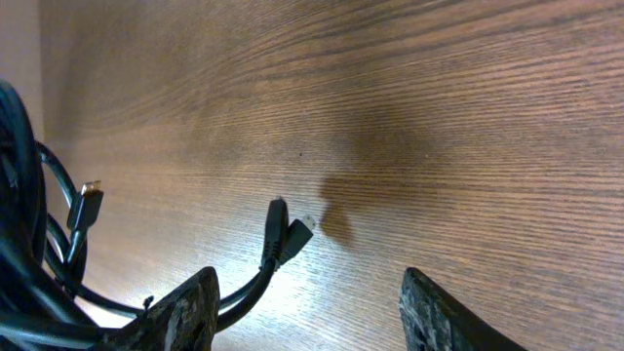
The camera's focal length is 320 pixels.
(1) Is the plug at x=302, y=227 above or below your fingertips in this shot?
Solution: above
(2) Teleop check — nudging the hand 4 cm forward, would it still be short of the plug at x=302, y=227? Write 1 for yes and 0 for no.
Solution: 1
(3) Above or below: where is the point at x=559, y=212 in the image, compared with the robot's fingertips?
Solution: above
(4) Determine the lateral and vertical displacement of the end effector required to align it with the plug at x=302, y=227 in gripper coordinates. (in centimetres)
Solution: left: 0.5 cm / down: 4.5 cm
